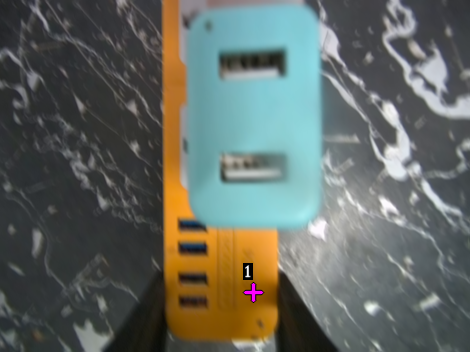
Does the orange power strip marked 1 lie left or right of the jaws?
Right.

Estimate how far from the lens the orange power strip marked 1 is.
Approx. 0.078 m.

